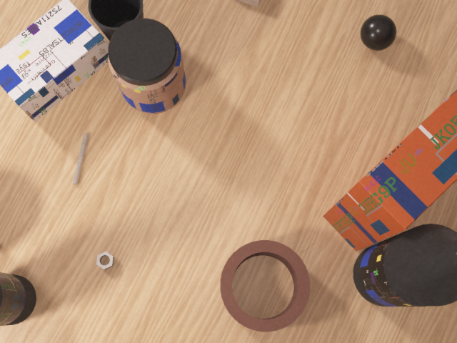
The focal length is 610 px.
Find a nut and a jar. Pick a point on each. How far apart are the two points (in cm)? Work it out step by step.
Nut: pixel (101, 256), depth ≈ 74.5 cm
Jar: pixel (147, 65), depth ≈ 68.8 cm
Offset in the image plane ≈ 23.3 cm
Depth offset = 74.5 − 68.8 = 5.7 cm
Total distance = √(offset in the image plane² + depth offset²) = √(23.3² + 5.7²) = 24.0 cm
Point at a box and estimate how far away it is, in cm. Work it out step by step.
Location: (401, 182)
Edges: (389, 153), (434, 201)
Apparent size = √((434 − 389)² + (201 − 153)²) = 66 px
Actual size ≈ 5.9 cm
Depth = focal length × actual size / apparent size = 610 × 5.9 / 66 = 54.5 cm
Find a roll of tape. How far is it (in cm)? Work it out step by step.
Location: (295, 274)
Edges: (265, 240), (265, 331)
Apparent size = 331 − 240 = 91 px
Actual size ≈ 10.2 cm
Depth = focal length × actual size / apparent size = 610 × 10.2 / 91 = 68.4 cm
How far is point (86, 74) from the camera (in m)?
0.790
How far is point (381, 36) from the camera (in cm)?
77.3
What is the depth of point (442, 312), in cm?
73.8
